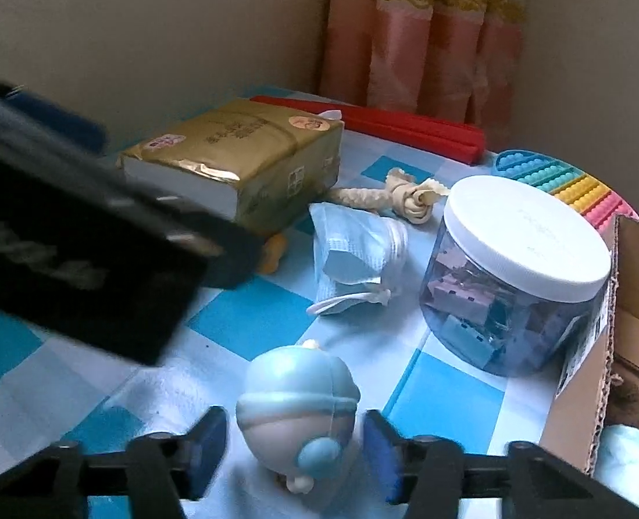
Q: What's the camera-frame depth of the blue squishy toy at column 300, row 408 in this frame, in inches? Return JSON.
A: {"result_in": 5.1}
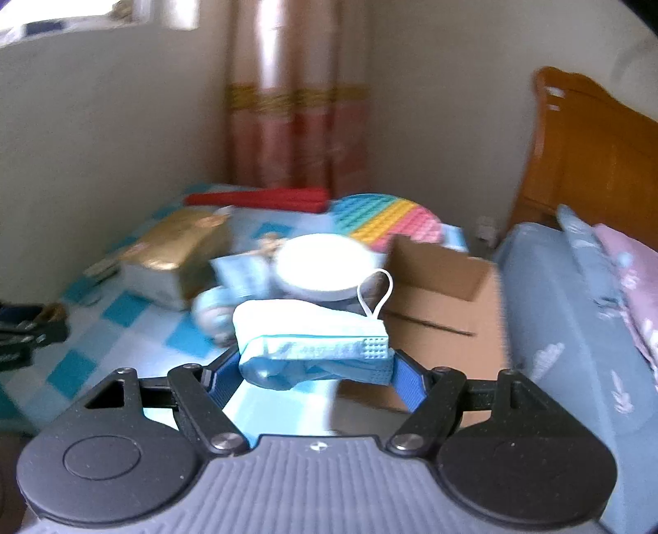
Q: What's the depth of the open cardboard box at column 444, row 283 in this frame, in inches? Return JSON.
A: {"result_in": 14.0}
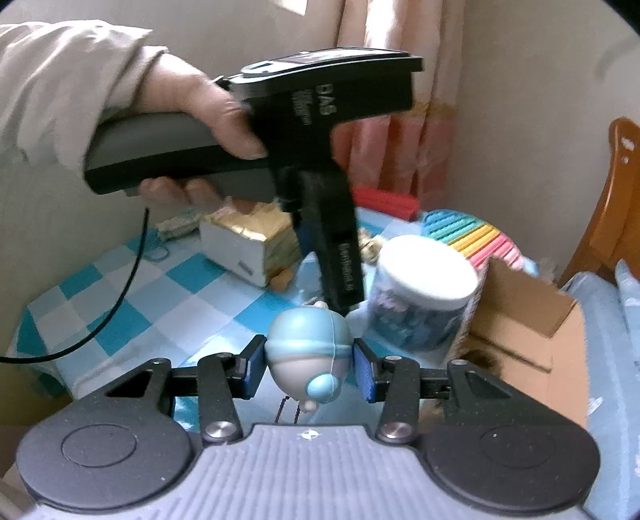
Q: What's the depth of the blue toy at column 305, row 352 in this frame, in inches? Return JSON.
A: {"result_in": 5.0}
